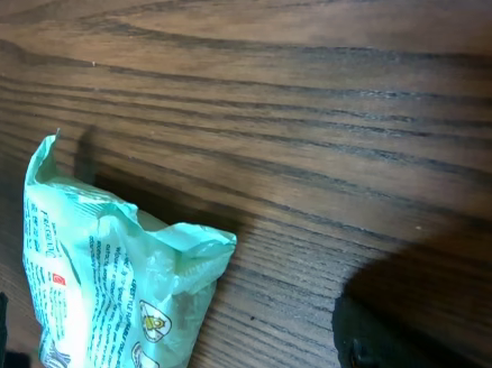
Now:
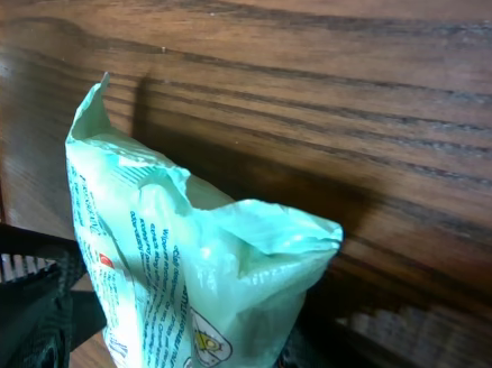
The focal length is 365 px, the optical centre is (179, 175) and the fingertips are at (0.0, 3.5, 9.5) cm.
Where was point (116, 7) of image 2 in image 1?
[54, 31]
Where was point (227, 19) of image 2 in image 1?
[142, 40]
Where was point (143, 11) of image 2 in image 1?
[76, 34]
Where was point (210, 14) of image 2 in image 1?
[129, 36]
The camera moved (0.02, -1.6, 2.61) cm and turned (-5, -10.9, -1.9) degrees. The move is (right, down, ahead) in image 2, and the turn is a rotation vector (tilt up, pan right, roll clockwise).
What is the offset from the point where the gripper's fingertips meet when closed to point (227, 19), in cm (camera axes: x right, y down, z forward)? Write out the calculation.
In image 1: (142, 40)
Lens distortion: small, but the point shifts too little to triangulate reliably
Depth by eye ≈ 8.3 cm
Right of the camera = (x - centre x) × depth / focal length = (227 - 179) × 8.3 / 365 = 1.1 cm
Down from the camera = (y - centre y) × depth / focal length = (19 - 175) × 8.3 / 365 = -3.5 cm
From the fingertips = (right, down, depth) - fingertips = (1.1, -3.5, 8.3) - (0.0, 3.5, 9.5) = (1.1, -7.0, -1.2) cm
Between the fingers? no
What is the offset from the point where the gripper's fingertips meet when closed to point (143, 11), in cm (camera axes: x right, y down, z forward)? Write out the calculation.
In image 1: (76, 34)
Lens distortion: small
With the camera's turn undone = (76, 34) rotated by (5, 10.9, 1.9) degrees = (151, -1)
Disparity in y = -1 - 11 = -12 px
Pixels from centre = -1 - 175 = -176 px
Depth = (focal length × move down - pixels from centre × move ahead) / disparity = (365 × (-1.6) - (-176) × 2.61) / (-12) = (-584 - (-459.36)) / (-12) = -124.64 / (-12) = 10.4 cm
Right of the camera = (x - centre x) × depth / focal length = (143 - 179) × 10.4 / 365 = -1.0 cm
Down from the camera = (y - centre y) × depth / focal length = (11 - 175) × 10.4 / 365 = -4.7 cm
From the fingertips = (right, down, depth) - fingertips = (-1.0, -4.7, 10.4) - (0.0, 3.5, 9.5) = (-1.0, -8.2, 0.9) cm
Between the fingers? no
